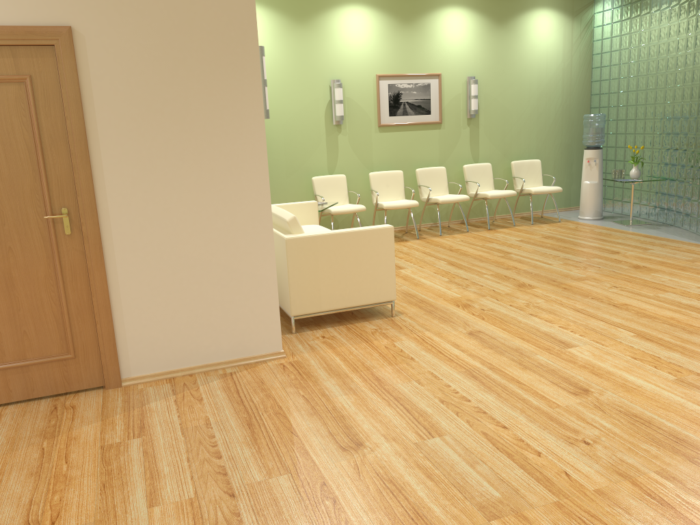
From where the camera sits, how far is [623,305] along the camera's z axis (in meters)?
4.87

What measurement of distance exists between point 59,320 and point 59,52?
152cm

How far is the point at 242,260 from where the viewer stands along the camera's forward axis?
390 centimetres

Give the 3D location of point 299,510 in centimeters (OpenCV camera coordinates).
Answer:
(-21, 101, 246)

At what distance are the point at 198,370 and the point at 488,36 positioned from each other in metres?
6.90

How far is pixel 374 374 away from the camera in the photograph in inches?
148

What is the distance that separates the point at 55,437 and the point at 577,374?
2941 millimetres

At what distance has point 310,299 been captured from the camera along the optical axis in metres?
4.58

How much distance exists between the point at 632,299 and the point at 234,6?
12.5 ft

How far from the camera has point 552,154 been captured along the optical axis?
950 centimetres

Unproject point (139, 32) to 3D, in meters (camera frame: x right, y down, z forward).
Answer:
(-1.20, -1.31, 3.45)

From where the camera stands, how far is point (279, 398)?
351 cm

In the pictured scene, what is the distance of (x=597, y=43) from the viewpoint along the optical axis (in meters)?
9.29

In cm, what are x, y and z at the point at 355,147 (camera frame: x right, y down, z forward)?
(7, -158, 834)

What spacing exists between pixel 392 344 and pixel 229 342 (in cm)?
112

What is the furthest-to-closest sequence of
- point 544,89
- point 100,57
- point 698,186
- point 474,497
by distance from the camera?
point 544,89, point 698,186, point 100,57, point 474,497

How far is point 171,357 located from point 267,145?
4.58 metres

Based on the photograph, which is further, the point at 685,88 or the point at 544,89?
the point at 544,89

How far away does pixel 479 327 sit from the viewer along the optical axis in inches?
178

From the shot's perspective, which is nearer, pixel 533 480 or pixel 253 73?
pixel 533 480

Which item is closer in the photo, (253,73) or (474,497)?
(474,497)

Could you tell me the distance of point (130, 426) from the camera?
3.25m

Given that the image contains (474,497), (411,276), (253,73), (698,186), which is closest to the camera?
(474,497)
